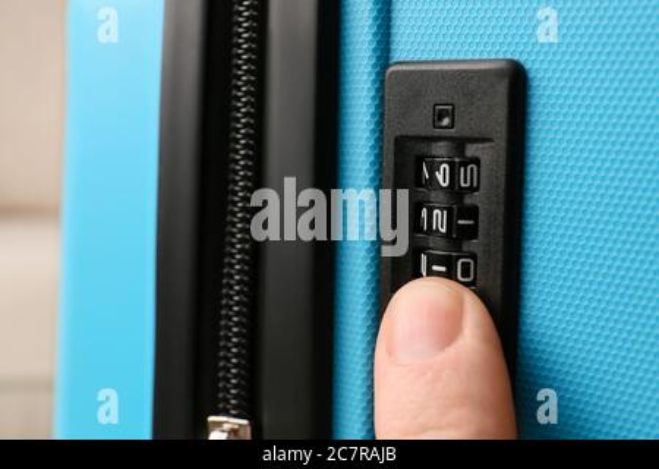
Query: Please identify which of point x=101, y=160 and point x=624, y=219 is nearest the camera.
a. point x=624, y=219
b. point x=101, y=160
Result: a.
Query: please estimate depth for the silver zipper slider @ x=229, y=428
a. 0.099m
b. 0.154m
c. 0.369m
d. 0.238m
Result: d.
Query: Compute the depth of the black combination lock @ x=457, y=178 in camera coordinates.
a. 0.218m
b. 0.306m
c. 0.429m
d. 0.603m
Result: a.
